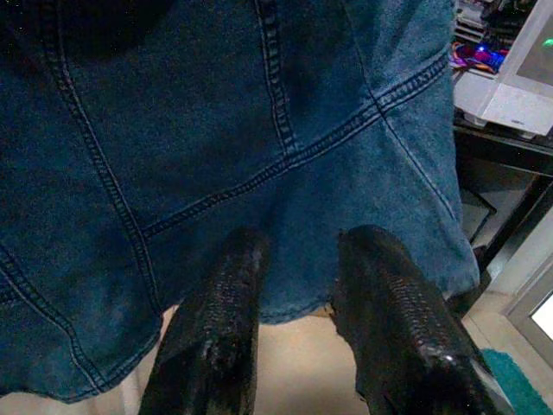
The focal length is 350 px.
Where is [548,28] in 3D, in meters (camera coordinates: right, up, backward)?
(0.533, 0.343, -0.676)

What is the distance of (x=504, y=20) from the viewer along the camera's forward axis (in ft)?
2.900

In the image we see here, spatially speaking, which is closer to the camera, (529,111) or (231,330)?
(231,330)

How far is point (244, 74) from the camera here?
159 mm

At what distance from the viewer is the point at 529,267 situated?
1124 millimetres

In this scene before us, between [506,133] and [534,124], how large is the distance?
5.4 centimetres

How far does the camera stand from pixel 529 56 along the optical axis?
2.299ft

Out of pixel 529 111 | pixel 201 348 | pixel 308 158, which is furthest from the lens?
pixel 529 111

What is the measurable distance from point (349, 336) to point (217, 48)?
129 mm

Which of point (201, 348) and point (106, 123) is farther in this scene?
point (106, 123)

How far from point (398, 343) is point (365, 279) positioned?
17 mm

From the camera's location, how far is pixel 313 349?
925 mm

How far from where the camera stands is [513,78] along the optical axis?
719 millimetres

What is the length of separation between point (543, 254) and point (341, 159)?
124.6 centimetres

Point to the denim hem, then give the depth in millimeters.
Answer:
(285,174), 190 millimeters

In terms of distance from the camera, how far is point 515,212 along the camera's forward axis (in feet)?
3.157

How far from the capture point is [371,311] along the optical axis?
0.072 metres

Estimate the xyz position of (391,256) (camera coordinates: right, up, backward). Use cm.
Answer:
(2.5, -1.1, -7.5)
